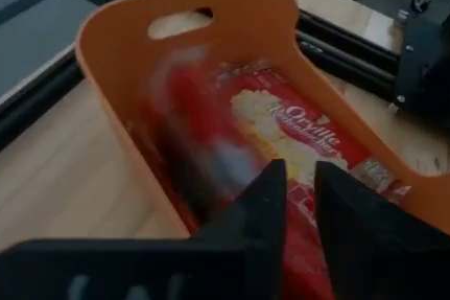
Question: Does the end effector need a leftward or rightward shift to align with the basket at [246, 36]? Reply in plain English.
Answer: From the hand's current position, the basket at [246, 36] is to the left.

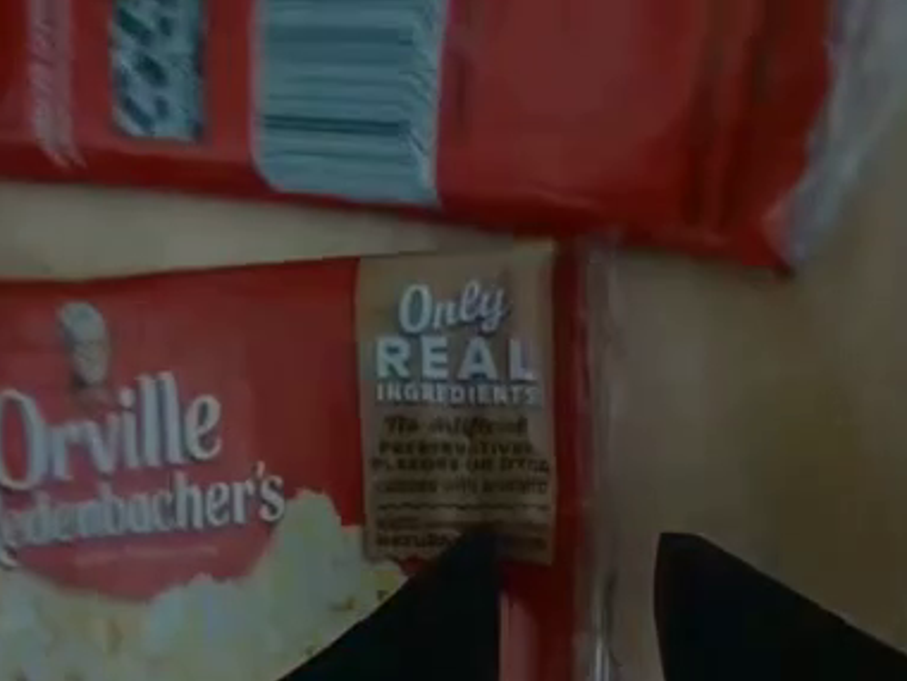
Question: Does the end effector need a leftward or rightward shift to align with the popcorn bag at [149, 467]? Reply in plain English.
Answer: From the hand's current position, the popcorn bag at [149, 467] is to the left.

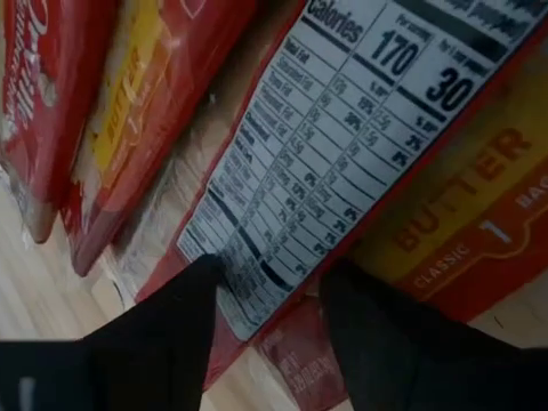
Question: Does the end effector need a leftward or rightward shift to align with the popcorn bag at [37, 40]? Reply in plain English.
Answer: From the hand's current position, the popcorn bag at [37, 40] is to the left.

